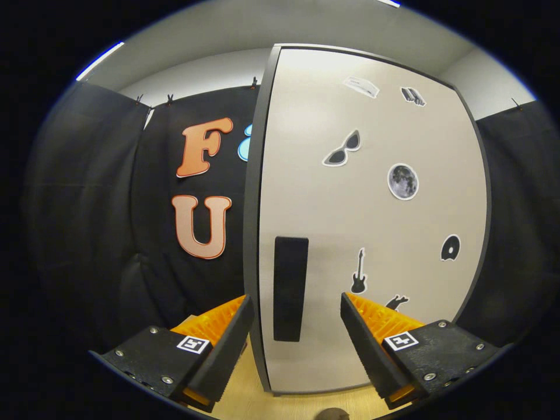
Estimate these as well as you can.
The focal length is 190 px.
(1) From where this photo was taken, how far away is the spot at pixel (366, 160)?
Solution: 8.0 in
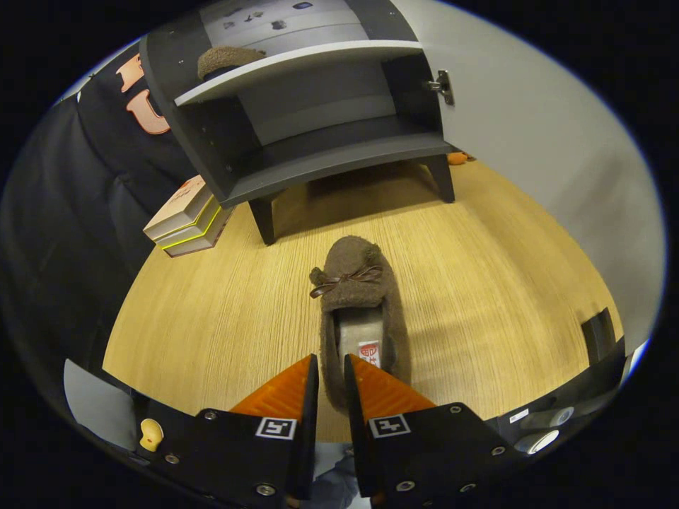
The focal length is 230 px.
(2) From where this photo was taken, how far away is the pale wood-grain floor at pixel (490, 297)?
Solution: 8.2 in
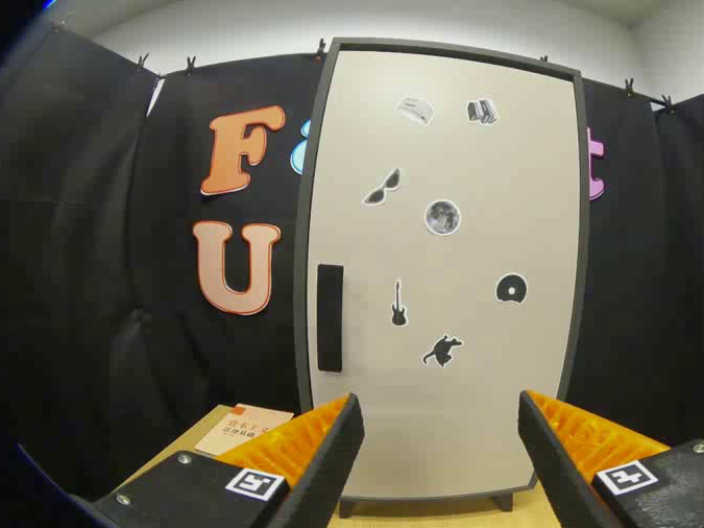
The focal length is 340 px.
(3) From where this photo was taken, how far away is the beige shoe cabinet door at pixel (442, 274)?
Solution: 14.8 in
